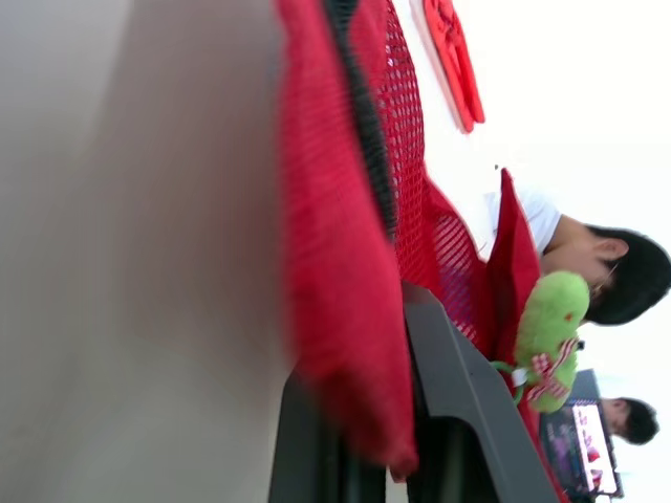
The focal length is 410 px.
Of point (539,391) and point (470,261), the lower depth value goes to point (539,391).
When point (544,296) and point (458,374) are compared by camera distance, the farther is point (544,296).
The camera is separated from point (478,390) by 62 millimeters.
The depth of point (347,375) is 63 millimeters.
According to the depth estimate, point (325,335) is 67 millimeters from the camera.
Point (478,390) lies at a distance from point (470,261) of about 173 millimeters.
